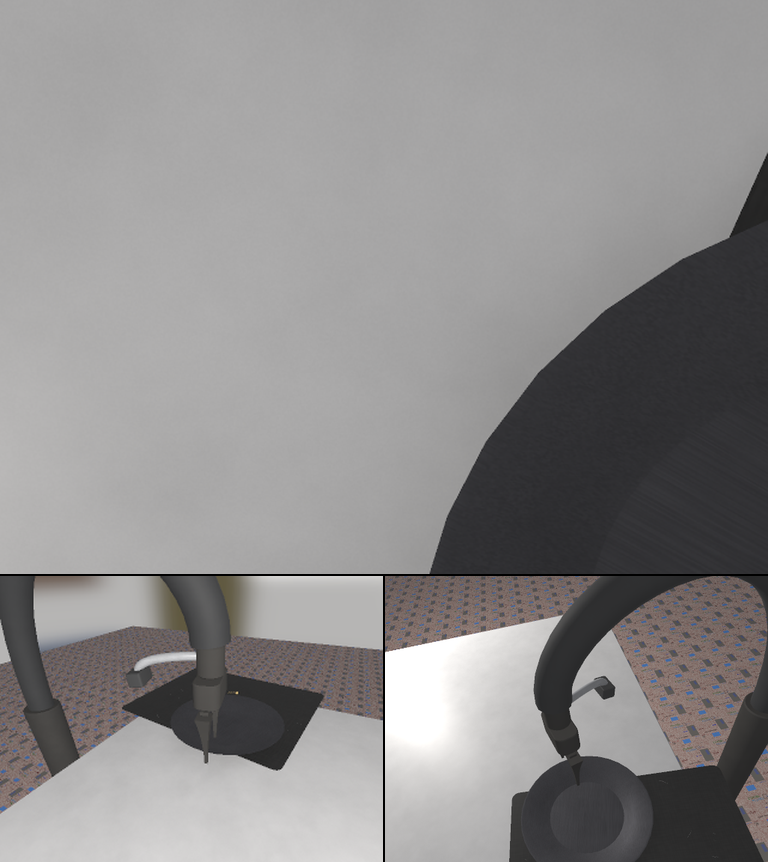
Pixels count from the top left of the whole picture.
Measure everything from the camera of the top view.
Query: In this picture, how far from the camera is pixel x=332, y=544?
Result: 17.3 centimeters
Query: Find the depth of pixel x=286, y=167.
Result: 15.6 centimeters
Query: What's the distance between pixel x=453, y=83 and pixel x=560, y=322?
Result: 7.4 centimeters
Query: How far is pixel x=144, y=223 from where the picture was taken?
Result: 15.7 centimeters
Query: Does the gap between the lens and pixel x=560, y=322 exceed 7 centimeters? Return a boolean.
Result: True
Query: Depth of pixel x=118, y=84 from the viewer?
Result: 15.2 centimeters
Query: Can you tell how far pixel x=235, y=535 is from the camera?
Result: 17.1 centimeters
Query: Depth estimate for pixel x=453, y=83, please.
Result: 15.4 centimeters
